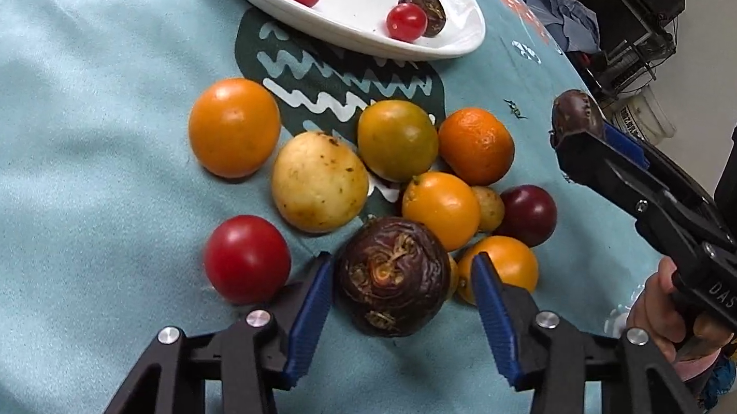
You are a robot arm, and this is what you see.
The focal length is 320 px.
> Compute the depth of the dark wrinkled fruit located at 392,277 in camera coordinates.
The dark wrinkled fruit located at 392,277 sits about 104 millimetres away.
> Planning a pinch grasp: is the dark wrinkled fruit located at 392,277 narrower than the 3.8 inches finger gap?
yep
